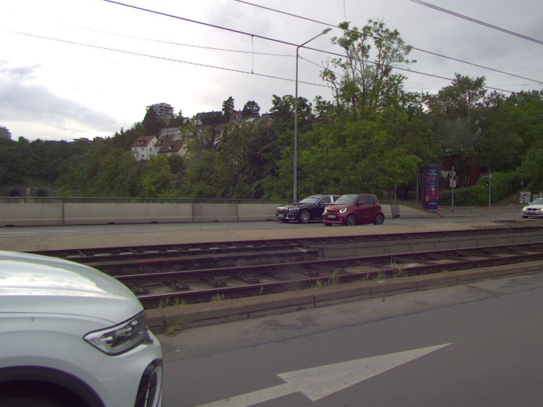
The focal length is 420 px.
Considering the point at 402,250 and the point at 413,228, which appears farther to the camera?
the point at 413,228

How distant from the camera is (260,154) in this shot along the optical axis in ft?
146

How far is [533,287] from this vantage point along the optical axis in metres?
6.74

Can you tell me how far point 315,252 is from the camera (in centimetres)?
1005

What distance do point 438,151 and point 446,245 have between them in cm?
5663

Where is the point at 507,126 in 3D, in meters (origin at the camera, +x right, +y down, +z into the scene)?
(39.42, -12.45, 71.35)

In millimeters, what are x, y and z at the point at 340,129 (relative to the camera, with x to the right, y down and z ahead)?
(5681, -5898, 34985)

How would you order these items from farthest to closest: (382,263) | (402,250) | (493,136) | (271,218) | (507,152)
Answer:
(507,152), (493,136), (271,218), (402,250), (382,263)

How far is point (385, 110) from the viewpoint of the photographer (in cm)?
3851

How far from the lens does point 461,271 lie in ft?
24.1

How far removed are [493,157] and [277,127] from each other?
43.5m

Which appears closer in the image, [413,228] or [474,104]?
[413,228]

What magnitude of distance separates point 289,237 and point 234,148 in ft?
112

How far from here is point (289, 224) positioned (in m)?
19.0

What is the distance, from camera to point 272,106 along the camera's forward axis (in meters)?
51.0

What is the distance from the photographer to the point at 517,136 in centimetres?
6137

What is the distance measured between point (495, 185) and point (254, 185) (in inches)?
1340

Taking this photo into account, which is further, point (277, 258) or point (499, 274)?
point (277, 258)

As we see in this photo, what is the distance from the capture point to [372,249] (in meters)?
10.9

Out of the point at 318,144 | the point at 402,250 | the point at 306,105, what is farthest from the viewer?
the point at 306,105

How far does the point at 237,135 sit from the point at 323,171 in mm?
17549

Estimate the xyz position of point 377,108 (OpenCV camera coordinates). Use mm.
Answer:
(8287, -7184, 33202)

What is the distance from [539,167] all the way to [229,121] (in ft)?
124
